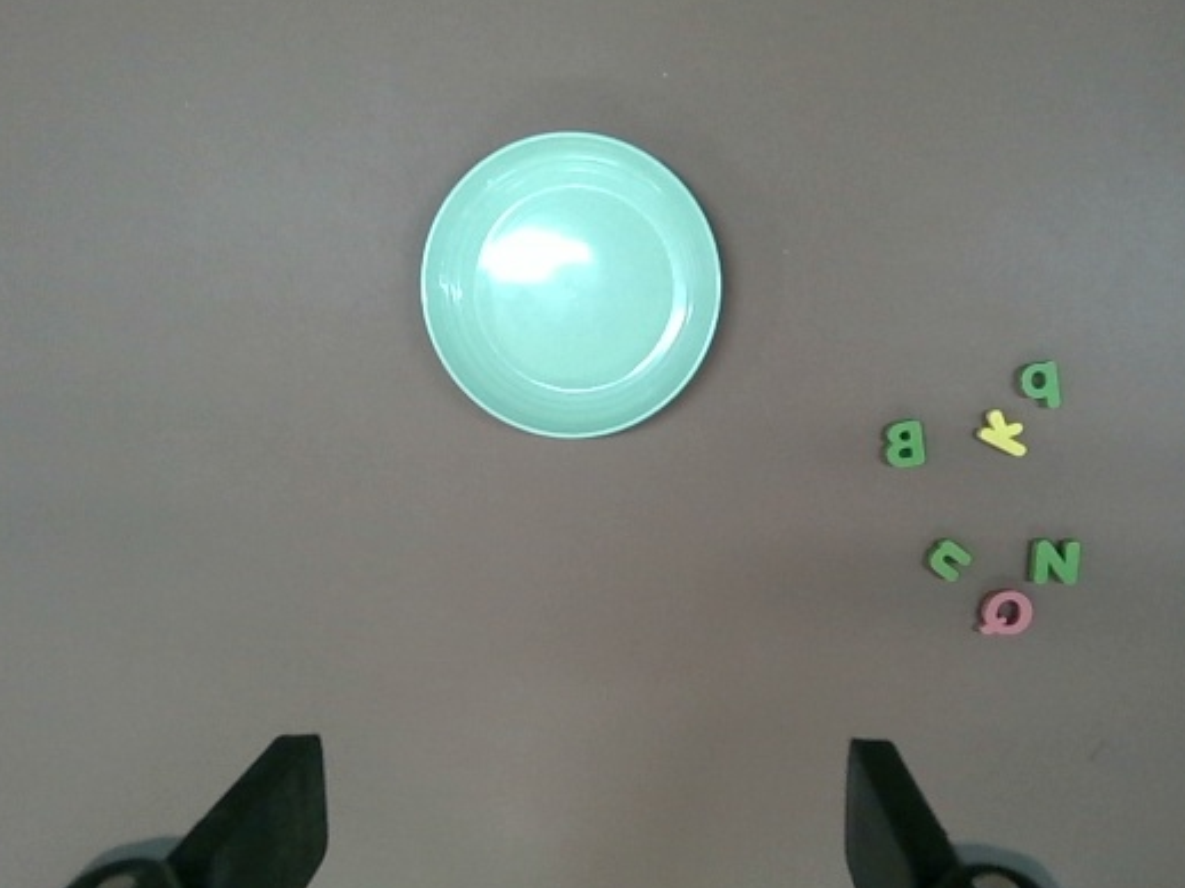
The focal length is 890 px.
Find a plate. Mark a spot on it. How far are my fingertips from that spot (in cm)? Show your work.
Where the fingertips would meet: at (585, 789), depth ≈ 16.4 cm
Plate: at (570, 273), depth ≈ 60.4 cm
Ahead = object depth - fingertip depth = 60.4 - 16.4 = 44.0 cm
Right of the fingertips ≈ -3.7 cm
Down from the fingertips ≈ -18.5 cm
Straight-line distance = √(ahead² + right² + down²) = √(44.0² + (-3.7)² + (-18.5)²) = 47.9 cm
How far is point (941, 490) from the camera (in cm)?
62.0
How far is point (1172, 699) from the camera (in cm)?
63.6
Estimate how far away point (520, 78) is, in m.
0.588
